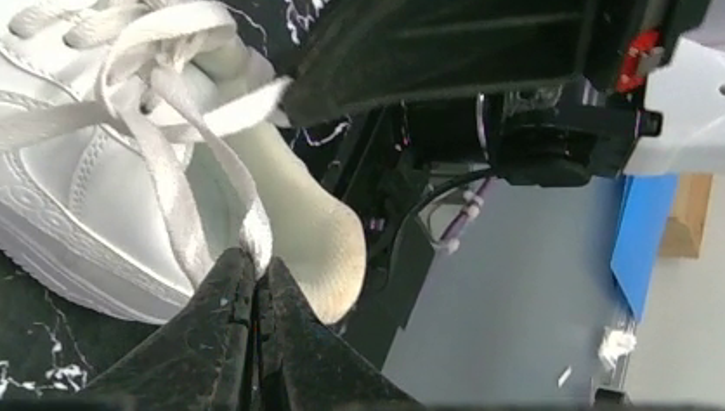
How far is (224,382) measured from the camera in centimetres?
8.4

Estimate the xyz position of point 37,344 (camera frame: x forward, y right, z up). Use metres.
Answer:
(0.286, -0.129, -0.055)

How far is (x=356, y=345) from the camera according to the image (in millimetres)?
465

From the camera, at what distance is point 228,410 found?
78 mm

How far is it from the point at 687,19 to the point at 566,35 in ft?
0.091

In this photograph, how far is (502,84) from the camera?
0.210 metres

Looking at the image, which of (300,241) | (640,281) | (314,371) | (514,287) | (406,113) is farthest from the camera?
(640,281)

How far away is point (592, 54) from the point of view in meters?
0.202

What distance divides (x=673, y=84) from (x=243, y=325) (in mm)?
343

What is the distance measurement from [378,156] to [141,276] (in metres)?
0.252

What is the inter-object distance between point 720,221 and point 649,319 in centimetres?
41.9

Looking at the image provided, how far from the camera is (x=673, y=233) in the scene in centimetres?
248.7

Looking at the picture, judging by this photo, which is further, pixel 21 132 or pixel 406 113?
pixel 406 113

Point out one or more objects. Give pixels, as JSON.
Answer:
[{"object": "white lace", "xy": [181, 181]}]

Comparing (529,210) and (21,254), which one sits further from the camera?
(529,210)

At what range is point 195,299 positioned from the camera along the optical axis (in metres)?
0.113

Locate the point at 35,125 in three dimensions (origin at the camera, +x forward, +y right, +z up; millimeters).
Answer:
(196, -90, 22)

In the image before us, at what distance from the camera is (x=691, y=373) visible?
232.8 cm
